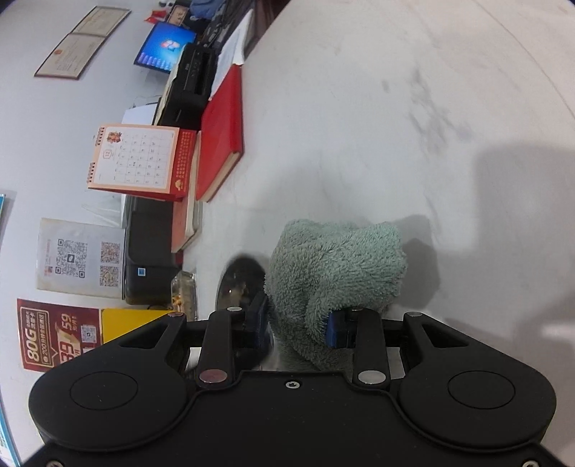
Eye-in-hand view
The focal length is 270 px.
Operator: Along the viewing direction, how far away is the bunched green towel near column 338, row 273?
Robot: 11.1 centimeters
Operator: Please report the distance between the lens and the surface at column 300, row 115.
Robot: 27.0 centimeters
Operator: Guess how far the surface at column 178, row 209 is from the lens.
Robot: 62.1 centimeters
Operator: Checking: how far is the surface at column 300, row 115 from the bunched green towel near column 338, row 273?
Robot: 21.7 centimeters
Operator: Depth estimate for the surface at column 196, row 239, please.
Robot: 57.2 centimeters
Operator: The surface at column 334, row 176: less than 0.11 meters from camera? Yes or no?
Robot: no
